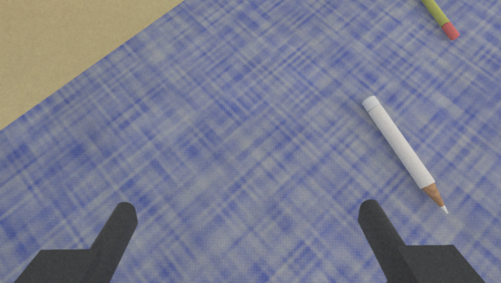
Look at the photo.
Find the depth of the pen near (403, 149). Measure in centimetres.
Answer: Approx. 22.1 centimeters.
Which has the larger depth value, the spot at pixel (141, 171) or the spot at pixel (324, 27)?
Answer: The spot at pixel (324, 27).
What's the length of the vector from the pen near (403, 149) to the spot at pixel (401, 209), in centimetres?
Answer: Approx. 4.3 centimeters.
I need to know: is the spot at pixel (300, 1) nearer the camera than the spot at pixel (333, 159) is?
Answer: Nope.
